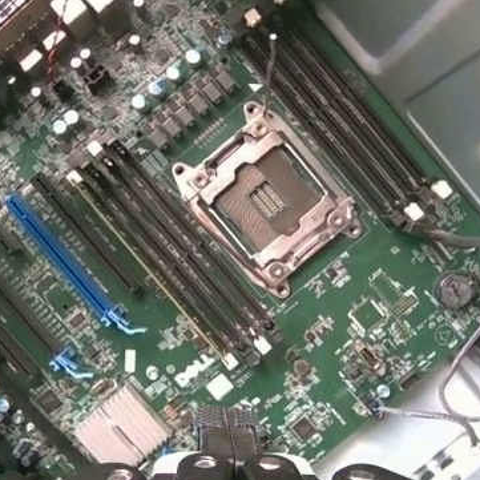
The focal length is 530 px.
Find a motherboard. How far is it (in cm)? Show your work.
Location: (176, 237)
Endpoints: (33, 88), (326, 451)
Apparent span = √((326 − 33)² + (451 − 88)²) = 466 px
Actual span ≈ 28.0 cm
Depth = focal length × actual span ÷ apparent span = 530 × 28.0 ÷ 466 = 31.8 cm
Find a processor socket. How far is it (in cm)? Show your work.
Location: (261, 193)
Endpoints: (221, 146), (313, 253)
Apparent span = √((313 − 221)² + (253 − 146)²) = 141 px
Actual span ≈ 8.3 cm
Depth = focal length × actual span ÷ apparent span = 530 × 8.3 ÷ 141 = 31.2 cm
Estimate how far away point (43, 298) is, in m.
0.322
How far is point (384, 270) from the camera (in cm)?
31.5
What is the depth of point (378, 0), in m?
0.255
